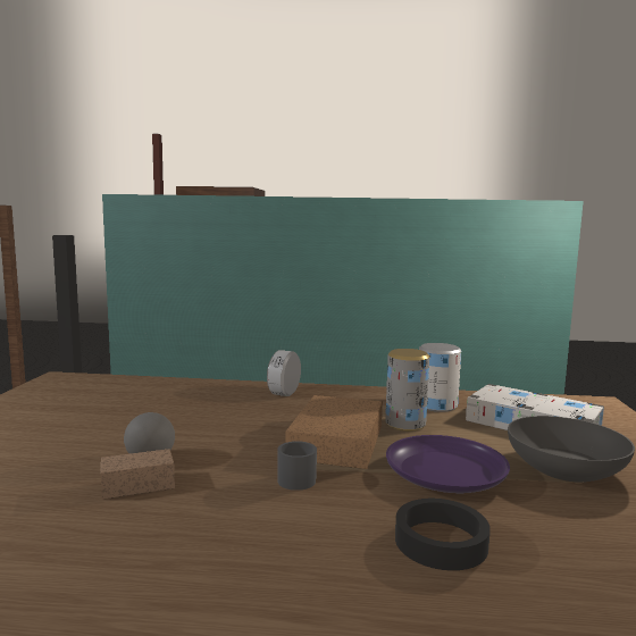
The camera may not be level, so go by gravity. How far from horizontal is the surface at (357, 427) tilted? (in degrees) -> 0
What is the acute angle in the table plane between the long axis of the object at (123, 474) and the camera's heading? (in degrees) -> 69
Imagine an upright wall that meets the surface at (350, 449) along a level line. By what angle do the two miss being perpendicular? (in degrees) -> 90
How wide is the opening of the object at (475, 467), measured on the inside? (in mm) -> 152
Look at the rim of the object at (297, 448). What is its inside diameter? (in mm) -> 43
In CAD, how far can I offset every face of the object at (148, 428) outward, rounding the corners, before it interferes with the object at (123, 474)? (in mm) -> 15
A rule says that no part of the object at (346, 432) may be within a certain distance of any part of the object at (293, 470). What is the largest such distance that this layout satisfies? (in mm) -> 31
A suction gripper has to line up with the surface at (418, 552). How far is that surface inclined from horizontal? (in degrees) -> 90
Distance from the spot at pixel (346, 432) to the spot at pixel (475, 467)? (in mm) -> 179
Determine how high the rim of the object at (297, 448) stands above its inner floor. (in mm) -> 39
